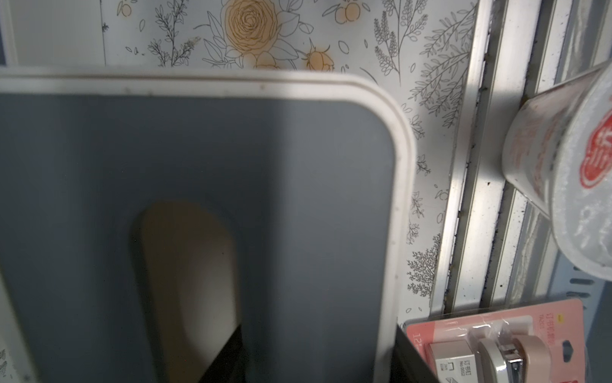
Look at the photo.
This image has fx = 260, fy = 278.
Tell me how far into the scene pixel (206, 31) sits, measured from the camera. Give it in cm.
Answer: Estimated at 18.6 centimetres.
Tell me how far into the scene pixel (600, 103) sits, measured from the camera. Give it in cm.
Answer: Estimated at 9.0 centimetres.
Tell me how far into the scene pixel (550, 263) sits, measured from the camera. Give it in cm.
Answer: Estimated at 19.6 centimetres.
Tell me how far into the scene pixel (412, 302) sits, measured from the camera. Give it in cm.
Answer: Estimated at 21.8 centimetres.
Tell me how far into the scene pixel (51, 33) sits, measured from the camera. Give it in cm.
Answer: Estimated at 16.0 centimetres.
Tell me how far into the scene pixel (550, 132) sits, measured from the camera. Give it in cm.
Answer: Estimated at 11.7 centimetres.
